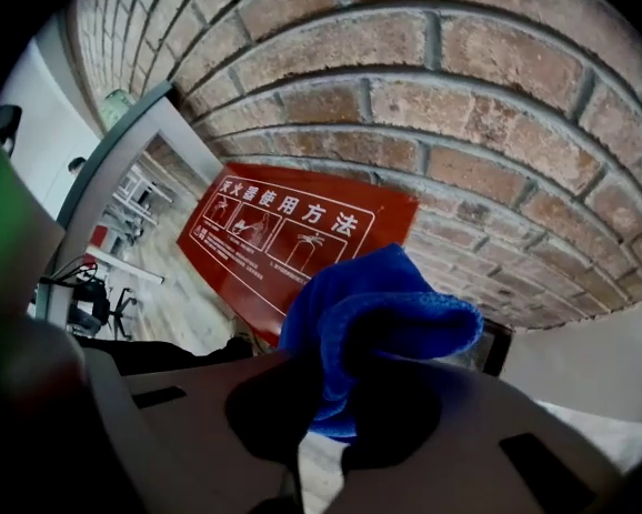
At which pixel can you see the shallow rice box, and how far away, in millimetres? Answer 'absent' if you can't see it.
absent
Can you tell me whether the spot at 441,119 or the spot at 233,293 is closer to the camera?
The spot at 441,119
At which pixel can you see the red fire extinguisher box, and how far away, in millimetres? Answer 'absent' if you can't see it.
283,238, 184 millimetres
